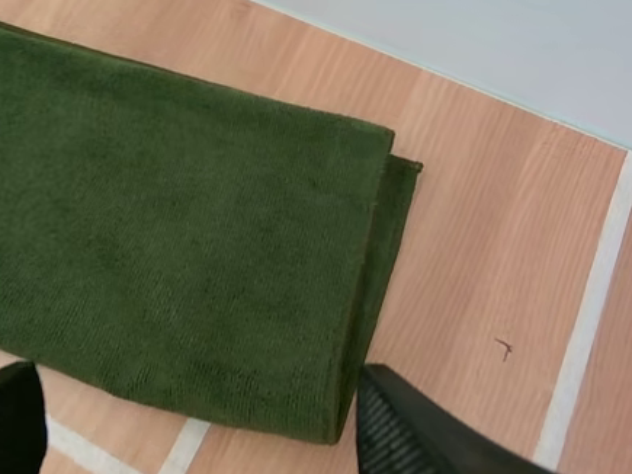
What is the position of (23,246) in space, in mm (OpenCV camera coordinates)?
(-168, 5, 309)

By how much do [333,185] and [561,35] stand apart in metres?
0.15

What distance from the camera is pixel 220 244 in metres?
0.32

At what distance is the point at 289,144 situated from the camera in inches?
13.24

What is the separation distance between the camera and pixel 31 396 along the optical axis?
0.347 ft

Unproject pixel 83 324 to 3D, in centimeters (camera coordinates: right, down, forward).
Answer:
(-12.6, 4.8, 29.5)

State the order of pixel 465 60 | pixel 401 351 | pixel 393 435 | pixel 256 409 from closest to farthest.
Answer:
pixel 393 435
pixel 256 409
pixel 401 351
pixel 465 60

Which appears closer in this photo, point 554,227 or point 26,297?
point 26,297

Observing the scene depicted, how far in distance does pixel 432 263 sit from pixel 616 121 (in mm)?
144

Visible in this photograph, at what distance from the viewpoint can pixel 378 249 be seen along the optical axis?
326mm

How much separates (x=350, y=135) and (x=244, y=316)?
0.412 feet

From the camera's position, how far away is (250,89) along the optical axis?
36.6 cm

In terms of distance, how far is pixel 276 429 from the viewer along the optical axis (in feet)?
0.91

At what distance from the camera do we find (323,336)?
0.965ft

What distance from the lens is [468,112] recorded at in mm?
370

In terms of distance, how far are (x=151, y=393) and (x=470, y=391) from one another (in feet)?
0.55

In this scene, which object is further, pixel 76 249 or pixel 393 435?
pixel 76 249

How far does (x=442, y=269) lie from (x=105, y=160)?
20.9cm

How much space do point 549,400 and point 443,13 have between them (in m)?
0.23

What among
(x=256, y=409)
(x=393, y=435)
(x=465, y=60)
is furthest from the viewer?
(x=465, y=60)

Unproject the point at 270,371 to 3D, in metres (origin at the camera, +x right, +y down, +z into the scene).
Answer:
(-0.023, 0.068, 0.284)

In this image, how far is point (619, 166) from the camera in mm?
363
